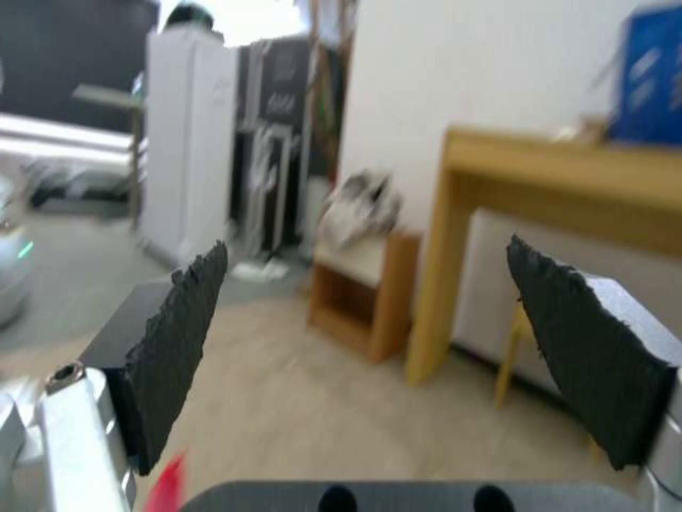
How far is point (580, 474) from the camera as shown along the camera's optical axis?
113.0cm

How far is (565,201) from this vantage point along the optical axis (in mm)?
1333

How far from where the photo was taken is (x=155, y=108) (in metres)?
2.116

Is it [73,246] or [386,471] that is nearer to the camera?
[386,471]

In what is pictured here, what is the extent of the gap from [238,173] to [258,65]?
81.1 cm

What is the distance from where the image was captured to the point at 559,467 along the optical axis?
114.9 cm

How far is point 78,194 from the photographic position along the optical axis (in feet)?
9.312

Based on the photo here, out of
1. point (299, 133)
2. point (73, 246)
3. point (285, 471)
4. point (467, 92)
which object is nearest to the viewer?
point (285, 471)

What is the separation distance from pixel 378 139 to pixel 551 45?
0.902m

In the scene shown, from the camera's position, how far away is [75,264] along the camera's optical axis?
1959 mm

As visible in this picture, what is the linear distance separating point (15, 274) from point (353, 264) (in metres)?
1.381

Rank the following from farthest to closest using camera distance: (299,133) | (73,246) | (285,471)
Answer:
(299,133)
(73,246)
(285,471)

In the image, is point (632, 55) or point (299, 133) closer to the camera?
point (632, 55)

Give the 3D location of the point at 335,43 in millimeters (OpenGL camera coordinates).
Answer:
(-45, 1174, -2549)

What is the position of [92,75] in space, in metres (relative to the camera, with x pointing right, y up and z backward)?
(-2.482, 1.350, -3.424)

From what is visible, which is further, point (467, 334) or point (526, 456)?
point (467, 334)

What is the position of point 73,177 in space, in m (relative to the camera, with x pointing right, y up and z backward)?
(-2.205, 0.482, -2.823)

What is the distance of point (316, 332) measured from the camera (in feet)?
5.604

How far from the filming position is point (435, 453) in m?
1.116

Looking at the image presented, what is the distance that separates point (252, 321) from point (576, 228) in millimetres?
1444

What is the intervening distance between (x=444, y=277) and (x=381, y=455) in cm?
69.4

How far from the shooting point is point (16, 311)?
142.6cm

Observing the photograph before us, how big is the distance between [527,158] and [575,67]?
489 millimetres
